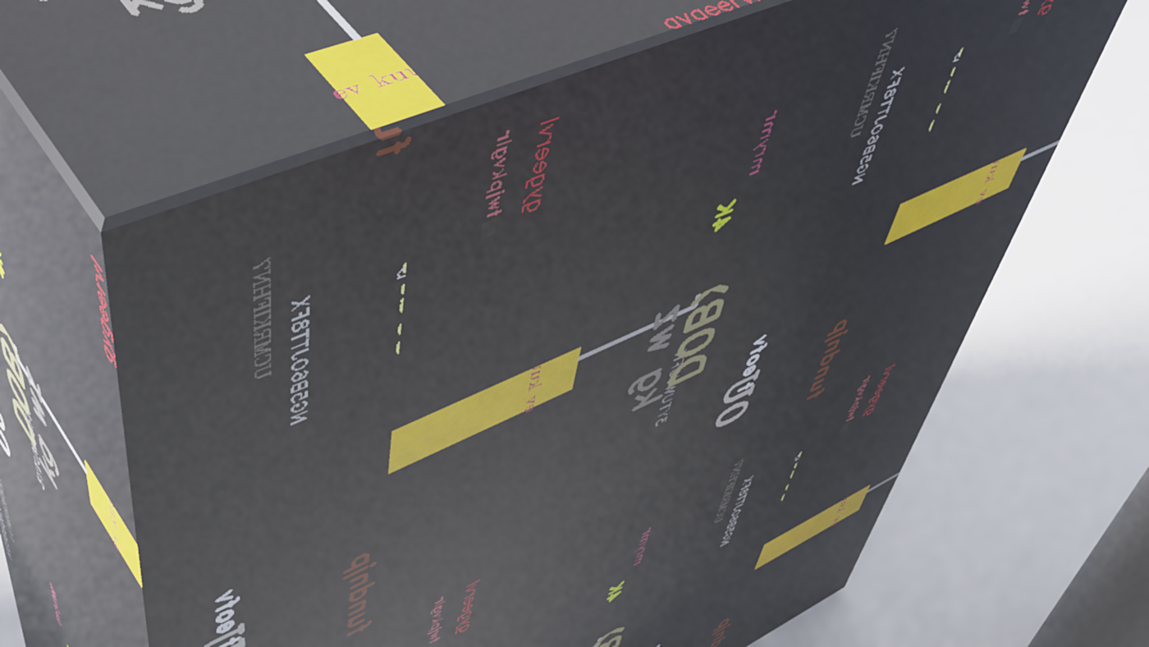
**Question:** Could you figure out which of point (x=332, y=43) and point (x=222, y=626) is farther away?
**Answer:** Farther: point (x=222, y=626)

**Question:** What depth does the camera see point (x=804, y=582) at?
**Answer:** It's roughly 32.7 centimetres from the lens.

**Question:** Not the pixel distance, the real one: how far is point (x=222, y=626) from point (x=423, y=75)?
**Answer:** Around 8.0 centimetres, point to point.

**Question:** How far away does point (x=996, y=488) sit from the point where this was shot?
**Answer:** Depth: 37.4 centimetres.

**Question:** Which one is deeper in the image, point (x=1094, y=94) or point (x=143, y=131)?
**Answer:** Point (x=1094, y=94) is more distant.

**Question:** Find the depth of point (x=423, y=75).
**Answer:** Roughly 15.6 centimetres from the viewpoint.

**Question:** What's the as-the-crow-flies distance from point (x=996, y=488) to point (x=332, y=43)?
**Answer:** They're about 26.2 centimetres apart.

